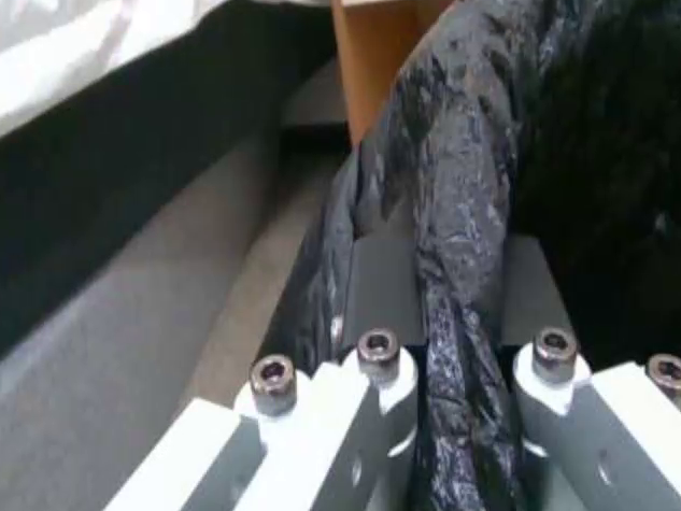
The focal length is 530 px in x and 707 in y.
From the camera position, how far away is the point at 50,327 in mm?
435

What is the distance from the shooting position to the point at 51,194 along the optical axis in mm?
414

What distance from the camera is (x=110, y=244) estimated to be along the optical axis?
19.09 inches

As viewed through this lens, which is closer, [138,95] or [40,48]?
[40,48]

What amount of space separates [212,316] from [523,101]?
612 mm

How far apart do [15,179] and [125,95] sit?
0.11m

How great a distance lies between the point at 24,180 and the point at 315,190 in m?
0.61

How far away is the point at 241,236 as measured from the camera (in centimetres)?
81.2

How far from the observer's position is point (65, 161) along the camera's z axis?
41.8 cm

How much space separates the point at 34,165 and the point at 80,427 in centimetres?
17.1

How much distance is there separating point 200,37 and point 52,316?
24.1cm

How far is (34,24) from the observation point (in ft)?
1.12

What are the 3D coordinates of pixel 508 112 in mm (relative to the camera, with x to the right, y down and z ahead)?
(43, -28, 131)

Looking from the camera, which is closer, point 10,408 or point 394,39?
point 10,408

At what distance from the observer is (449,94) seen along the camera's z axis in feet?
0.43

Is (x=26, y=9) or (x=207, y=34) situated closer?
(x=26, y=9)

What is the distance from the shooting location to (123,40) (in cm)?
40.8

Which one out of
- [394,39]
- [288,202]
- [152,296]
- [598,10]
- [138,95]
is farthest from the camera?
[288,202]

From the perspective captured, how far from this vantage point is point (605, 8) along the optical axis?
15.4 centimetres

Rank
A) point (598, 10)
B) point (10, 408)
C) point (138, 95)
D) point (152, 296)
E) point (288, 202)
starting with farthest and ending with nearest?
point (288, 202)
point (152, 296)
point (138, 95)
point (10, 408)
point (598, 10)

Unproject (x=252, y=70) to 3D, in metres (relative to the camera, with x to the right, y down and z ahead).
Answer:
(-0.106, -0.170, 0.647)

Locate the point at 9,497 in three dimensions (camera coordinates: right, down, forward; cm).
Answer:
(-23.3, 12.8, 40.3)

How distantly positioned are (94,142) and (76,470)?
20.3 cm
